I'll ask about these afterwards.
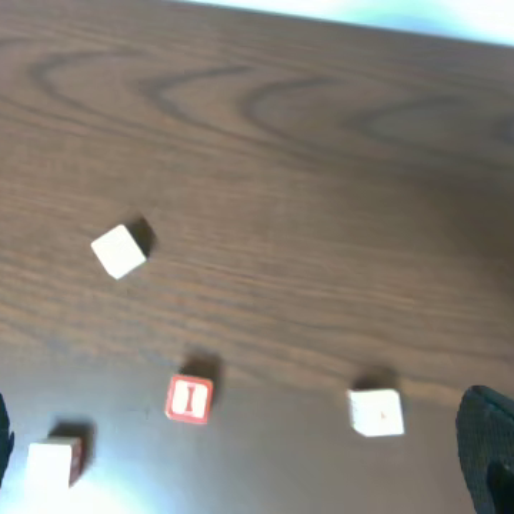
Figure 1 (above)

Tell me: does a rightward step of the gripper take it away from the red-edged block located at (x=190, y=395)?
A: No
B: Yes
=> B
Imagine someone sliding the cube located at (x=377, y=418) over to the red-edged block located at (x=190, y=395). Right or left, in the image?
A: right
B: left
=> B
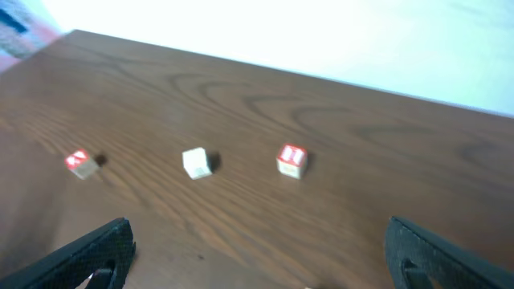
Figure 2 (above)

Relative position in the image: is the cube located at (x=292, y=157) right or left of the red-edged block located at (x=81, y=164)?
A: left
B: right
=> B
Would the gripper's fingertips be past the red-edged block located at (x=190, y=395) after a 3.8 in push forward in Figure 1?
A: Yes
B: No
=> B
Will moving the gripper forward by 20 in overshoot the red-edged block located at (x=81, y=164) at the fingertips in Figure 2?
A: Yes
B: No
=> A
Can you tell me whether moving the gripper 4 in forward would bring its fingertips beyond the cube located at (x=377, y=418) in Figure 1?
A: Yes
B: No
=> B
